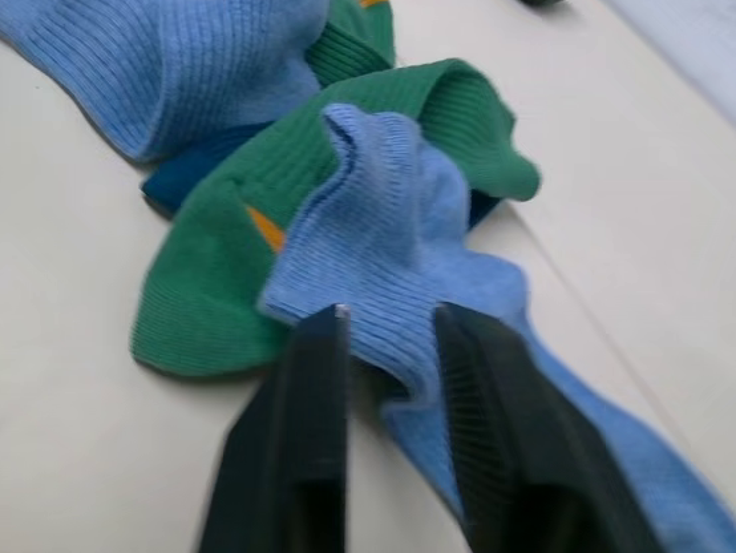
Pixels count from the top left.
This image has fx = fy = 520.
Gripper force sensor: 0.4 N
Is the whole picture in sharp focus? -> No, the image is rather soft, and the gripper jaws in the foreground are blurry.
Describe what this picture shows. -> A gripper's two jaws reach towards a loose pile of blue and green ribbed knitted items, which look like socks, on a pale surface.
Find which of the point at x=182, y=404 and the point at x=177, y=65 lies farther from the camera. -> the point at x=177, y=65
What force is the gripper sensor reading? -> The gripper force sensor reads 0.4 N.
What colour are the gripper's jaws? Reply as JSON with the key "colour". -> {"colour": "black"}
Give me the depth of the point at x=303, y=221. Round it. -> about 13 centimeters
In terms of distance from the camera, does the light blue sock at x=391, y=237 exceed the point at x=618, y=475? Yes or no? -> yes
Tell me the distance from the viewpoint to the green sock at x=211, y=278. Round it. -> about 13 centimeters
